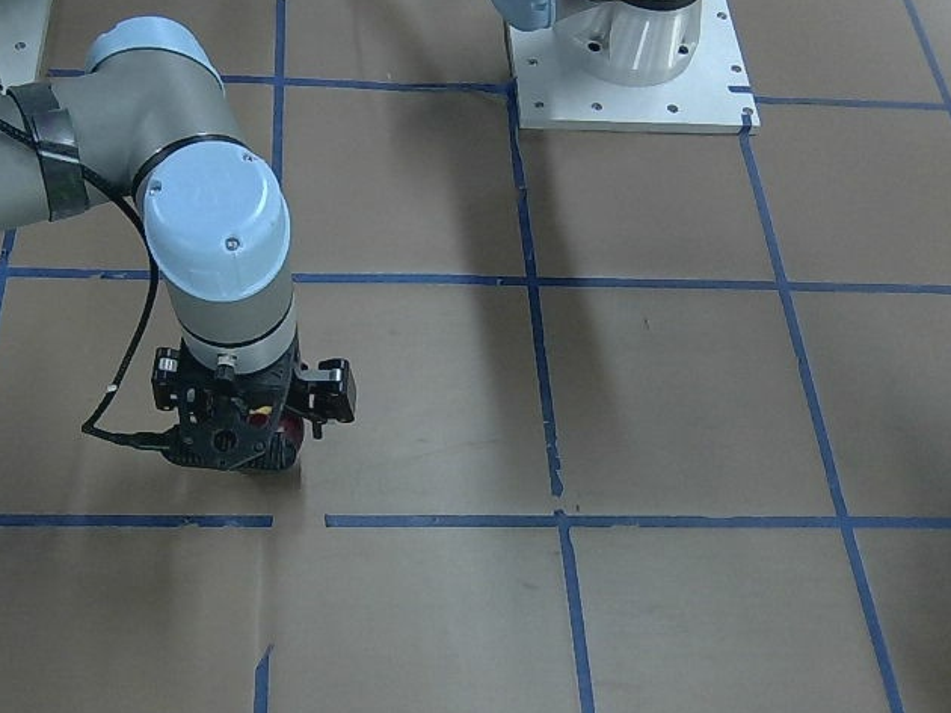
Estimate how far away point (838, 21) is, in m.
1.180
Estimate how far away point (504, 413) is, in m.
0.911
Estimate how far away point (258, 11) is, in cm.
114.2
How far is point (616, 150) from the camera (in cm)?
107.0
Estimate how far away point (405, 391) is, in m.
0.912
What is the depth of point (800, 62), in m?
1.148
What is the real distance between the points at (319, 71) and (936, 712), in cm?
80.5
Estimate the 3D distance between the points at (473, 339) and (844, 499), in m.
0.340
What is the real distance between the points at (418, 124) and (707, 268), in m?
0.319
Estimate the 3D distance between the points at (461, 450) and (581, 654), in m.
0.191
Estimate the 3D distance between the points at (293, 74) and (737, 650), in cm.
69.6
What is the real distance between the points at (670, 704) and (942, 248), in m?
0.553
